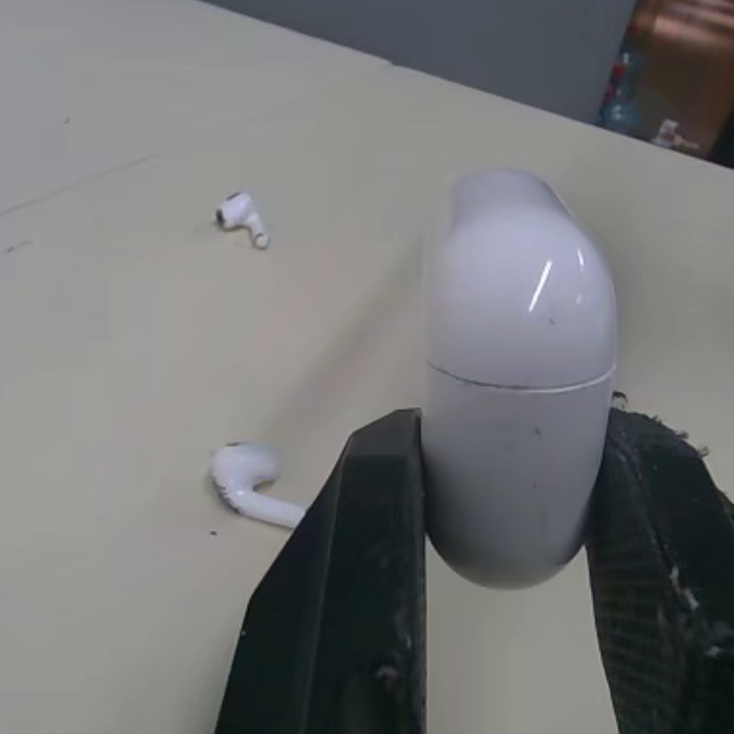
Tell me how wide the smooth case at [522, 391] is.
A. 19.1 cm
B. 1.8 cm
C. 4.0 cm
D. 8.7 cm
B. 1.8 cm

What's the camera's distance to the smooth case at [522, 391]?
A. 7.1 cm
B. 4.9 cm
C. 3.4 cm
A. 7.1 cm

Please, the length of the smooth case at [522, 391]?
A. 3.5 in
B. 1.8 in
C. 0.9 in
B. 1.8 in

